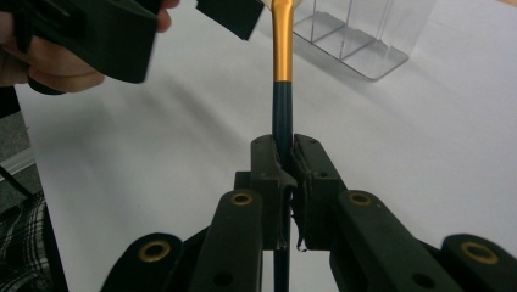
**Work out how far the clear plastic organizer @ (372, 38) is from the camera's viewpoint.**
223 mm.

